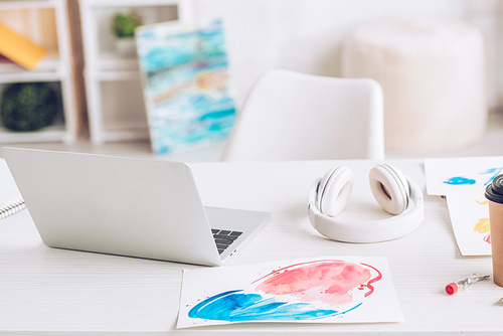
Would the white pouf make it through a 0.2 m-wide passage? (Y/N)

N

What's the camera's distance to the headphone ear cup located at [389, 188]? (Unit: m) Roughly is fine.

1.6

Nearer to camera: the white pouf, or the watercolor painting located at [290, 294]?

watercolor painting

Camera distance of the headphone headband? (Unit: m) Roughly is fine.

1.5

Looking at this picture, how long is the white headphones? (Unit: m) Roughly is fine.

0.2

How long is it, the watercolor painting located at [290, 294]? (Unit: m) Roughly is fine.

0.3

